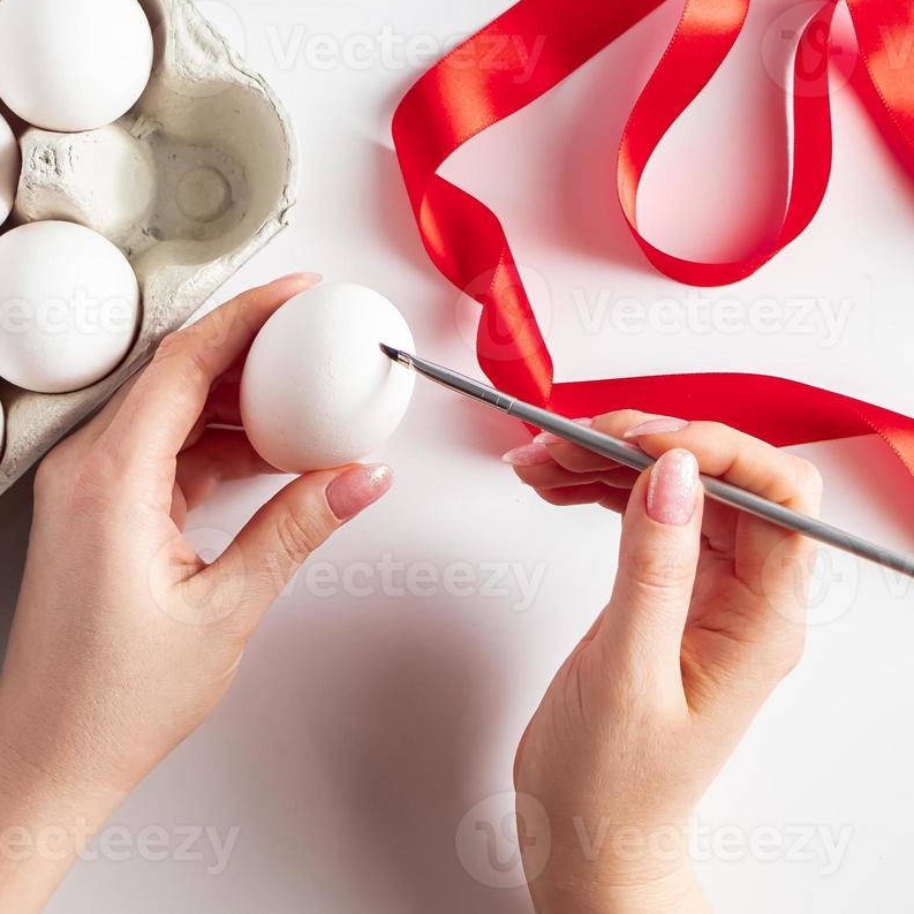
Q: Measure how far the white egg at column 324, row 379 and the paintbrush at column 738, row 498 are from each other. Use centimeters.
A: 11.3 cm
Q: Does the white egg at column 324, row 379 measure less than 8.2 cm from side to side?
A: yes
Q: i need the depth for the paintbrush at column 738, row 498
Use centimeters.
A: 44.3 cm
